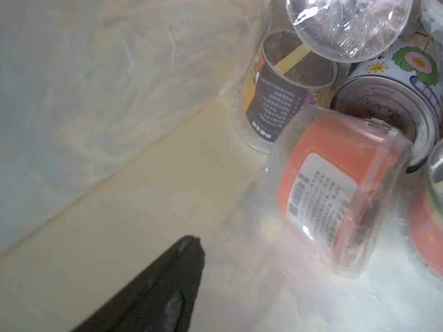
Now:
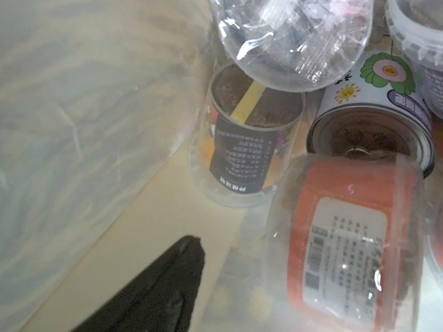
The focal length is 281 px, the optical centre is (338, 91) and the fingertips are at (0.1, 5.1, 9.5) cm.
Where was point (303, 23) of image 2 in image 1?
[352, 5]
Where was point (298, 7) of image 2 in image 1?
out of view
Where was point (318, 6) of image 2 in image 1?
out of view
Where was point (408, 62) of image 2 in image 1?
[435, 59]
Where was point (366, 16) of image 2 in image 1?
[405, 9]
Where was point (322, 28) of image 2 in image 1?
[366, 12]
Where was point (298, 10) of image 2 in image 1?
out of view
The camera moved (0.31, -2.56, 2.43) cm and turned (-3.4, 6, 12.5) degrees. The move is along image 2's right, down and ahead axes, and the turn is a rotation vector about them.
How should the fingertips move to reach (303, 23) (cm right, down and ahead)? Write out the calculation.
Same point in image 1: (352, 5)
Lens distortion: small
With the camera's turn undone = (352, 5) rotated by (3.4, -6, -12.5) degrees = (301, -12)
Shift in y = -12 - 23 = -35 px
Pixels from centre = -12 - 91 = -103 px
Depth = (focal length * move down - pixels from centre * move ahead) / shift = (281 * (-2.56) - (-103) * 2.43) / (-35) = (-719.36 - (-250.29)) / (-35) = -469.07 / (-35) = 13.4 cm
Right of the camera ≈ -1.7 cm
Down from the camera ≈ -3.0 cm
Offset = (right, down, depth) - fingertips = (-1.7, -3.0, 13.4) - (0.1, 5.1, 9.5) = (-1.8, -8.1, 3.9) cm
Would closing now pinch that exact spot? no
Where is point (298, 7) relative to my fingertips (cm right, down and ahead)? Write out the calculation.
Same point in image 1: out of view, so can't triangulate
Depth by eye ≈ 12.9 cm
Right of the camera ≈ -1.8 cm
Down from the camera ≈ -3.6 cm
Offset = (right, down, depth) - fingertips = (-1.8, -3.6, 12.9) - (0.1, 5.1, 9.5) = (-1.9, -8.7, 3.4) cm
Would closing now pinch that exact spot? no
